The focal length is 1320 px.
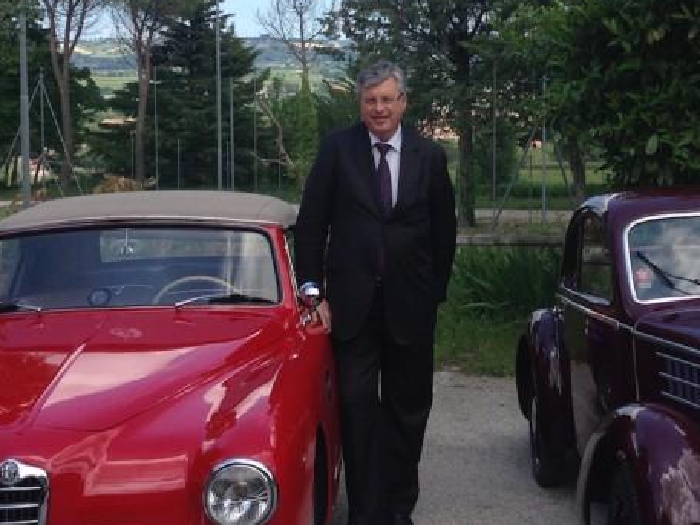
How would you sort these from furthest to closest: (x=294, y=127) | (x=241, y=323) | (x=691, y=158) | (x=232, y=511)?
(x=294, y=127)
(x=691, y=158)
(x=241, y=323)
(x=232, y=511)

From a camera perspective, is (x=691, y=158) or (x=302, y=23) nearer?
(x=691, y=158)

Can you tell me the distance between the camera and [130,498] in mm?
4170

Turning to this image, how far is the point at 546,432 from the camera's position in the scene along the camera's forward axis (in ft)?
22.8

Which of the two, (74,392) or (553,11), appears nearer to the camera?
(74,392)

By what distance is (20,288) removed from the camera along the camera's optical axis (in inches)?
229

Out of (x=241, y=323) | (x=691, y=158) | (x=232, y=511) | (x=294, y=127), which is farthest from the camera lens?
(x=294, y=127)

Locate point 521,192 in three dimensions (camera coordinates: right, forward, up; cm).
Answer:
(594, 4541, 243)

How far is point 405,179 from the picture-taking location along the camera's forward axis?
5.99m

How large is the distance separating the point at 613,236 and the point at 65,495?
277 centimetres

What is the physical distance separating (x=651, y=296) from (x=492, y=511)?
5.64 feet

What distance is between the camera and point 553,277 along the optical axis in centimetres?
1164

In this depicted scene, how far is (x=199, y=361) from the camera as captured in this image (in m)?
4.96

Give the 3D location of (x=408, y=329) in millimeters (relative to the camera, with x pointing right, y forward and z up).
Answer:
(266, 5998, -301)

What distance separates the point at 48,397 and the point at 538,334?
327 centimetres

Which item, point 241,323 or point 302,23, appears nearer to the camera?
point 241,323

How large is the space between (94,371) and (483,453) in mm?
3638

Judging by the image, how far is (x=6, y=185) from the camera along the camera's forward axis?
2120 inches

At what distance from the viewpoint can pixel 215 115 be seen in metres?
58.1

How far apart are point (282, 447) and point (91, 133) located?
57432 mm

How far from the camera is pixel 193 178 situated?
5732 centimetres

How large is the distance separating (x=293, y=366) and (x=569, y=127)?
17.0 ft

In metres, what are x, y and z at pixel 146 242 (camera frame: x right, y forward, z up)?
(-0.87, 5.83, 0.09)
